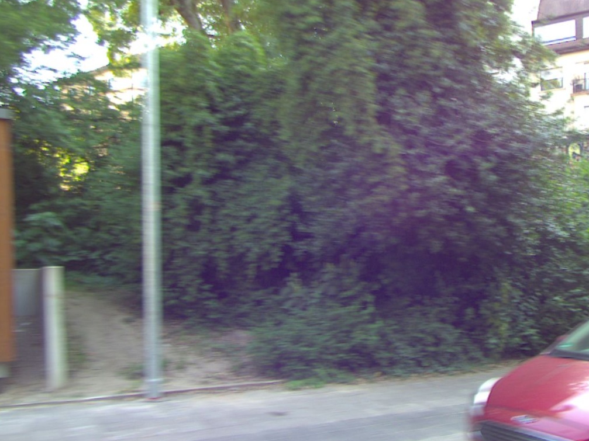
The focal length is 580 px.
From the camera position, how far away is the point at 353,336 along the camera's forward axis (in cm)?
803

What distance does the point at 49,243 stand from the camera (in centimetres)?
1201

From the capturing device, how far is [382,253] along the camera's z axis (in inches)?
366

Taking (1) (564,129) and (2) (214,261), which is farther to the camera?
(2) (214,261)

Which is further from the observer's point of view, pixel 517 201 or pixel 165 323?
pixel 165 323

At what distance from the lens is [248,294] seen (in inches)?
377

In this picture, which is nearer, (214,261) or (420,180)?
(420,180)

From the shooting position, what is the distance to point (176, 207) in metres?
9.21

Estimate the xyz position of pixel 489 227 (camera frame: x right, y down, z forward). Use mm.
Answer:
(2865, 98, 8279)

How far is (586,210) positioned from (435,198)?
264 inches

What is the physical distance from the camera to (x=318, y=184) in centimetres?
1014

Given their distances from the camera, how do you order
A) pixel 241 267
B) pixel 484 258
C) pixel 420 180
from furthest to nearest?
1. pixel 484 258
2. pixel 241 267
3. pixel 420 180

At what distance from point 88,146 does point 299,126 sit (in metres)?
6.22

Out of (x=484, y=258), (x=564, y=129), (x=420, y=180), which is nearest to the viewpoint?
(x=420, y=180)

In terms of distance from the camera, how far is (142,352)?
7.91 meters

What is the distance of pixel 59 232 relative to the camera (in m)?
12.7

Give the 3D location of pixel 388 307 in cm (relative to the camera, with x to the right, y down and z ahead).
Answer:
(151, 134, 907)

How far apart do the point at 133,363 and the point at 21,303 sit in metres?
3.27

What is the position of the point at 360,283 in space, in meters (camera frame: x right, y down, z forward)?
(1.18, 1.10, 10.27)

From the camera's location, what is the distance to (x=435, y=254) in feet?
37.0

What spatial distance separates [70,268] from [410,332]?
7118mm

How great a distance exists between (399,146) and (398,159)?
0.17 meters

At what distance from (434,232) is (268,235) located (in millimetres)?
2623
